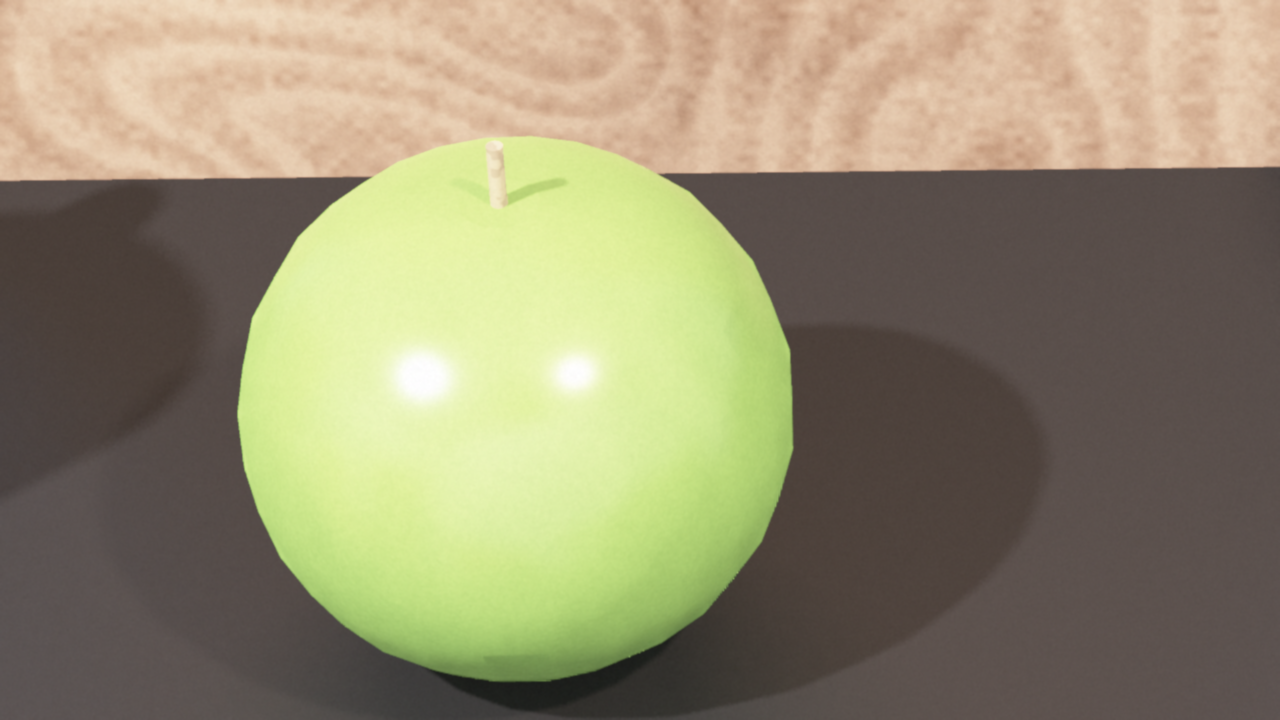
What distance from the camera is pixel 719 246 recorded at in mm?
794

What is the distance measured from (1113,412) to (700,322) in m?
0.104

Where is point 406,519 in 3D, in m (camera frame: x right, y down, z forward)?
(-0.033, 0.022, 0.773)

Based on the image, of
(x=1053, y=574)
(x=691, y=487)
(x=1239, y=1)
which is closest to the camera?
(x=691, y=487)

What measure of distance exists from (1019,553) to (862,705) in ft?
0.136

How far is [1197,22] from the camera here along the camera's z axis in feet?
2.924

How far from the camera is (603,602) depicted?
78.0 cm

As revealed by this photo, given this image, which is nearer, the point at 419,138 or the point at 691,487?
the point at 691,487

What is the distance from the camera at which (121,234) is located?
0.910m

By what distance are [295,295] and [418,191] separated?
2.3 centimetres

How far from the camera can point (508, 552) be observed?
0.772 m

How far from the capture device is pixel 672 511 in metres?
0.777

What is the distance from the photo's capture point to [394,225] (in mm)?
785

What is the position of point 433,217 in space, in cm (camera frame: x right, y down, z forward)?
(-3.0, -2.0, 78.4)

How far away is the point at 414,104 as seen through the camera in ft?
2.985

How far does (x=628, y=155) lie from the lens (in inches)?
35.98

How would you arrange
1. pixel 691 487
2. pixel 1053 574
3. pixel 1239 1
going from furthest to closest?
pixel 1239 1, pixel 1053 574, pixel 691 487

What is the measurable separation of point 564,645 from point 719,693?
0.036 m

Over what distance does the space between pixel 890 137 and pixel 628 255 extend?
0.452 feet

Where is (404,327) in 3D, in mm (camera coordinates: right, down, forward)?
(-33, -5, 773)

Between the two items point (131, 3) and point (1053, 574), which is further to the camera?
point (131, 3)
